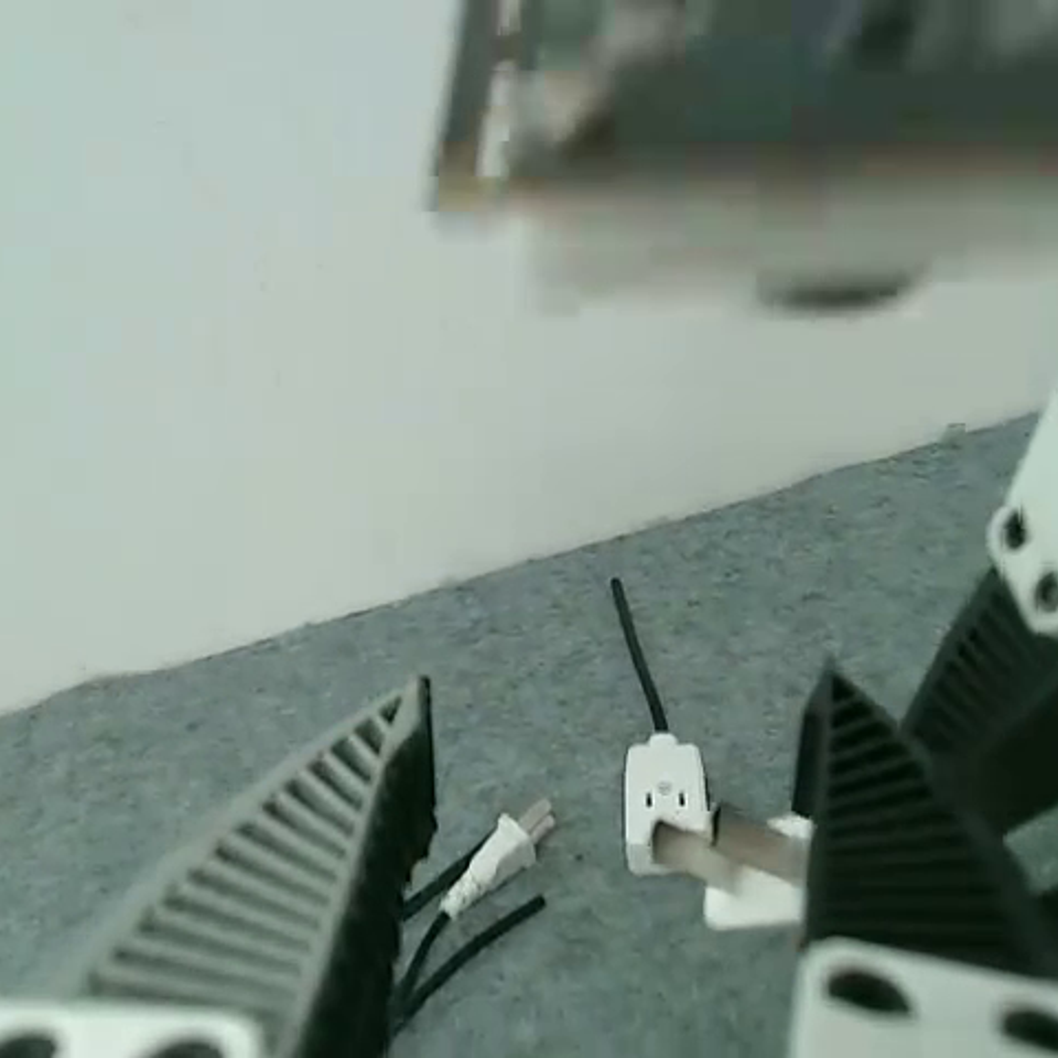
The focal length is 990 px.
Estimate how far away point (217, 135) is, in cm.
40.2
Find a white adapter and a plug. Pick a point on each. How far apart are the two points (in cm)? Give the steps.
White adapter: pixel (664, 781), depth ≈ 37.2 cm
Plug: pixel (508, 849), depth ≈ 35.7 cm
Difference in the image plane ≈ 6.2 cm
Depth difference = 37.2 - 35.7 = 1.5 cm
Straight-line distance = √(difference in the image plane² + depth difference²) = √(6.2² + 1.5²) = 6.4 cm
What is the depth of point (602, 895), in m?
0.357
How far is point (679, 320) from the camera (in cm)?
50.6
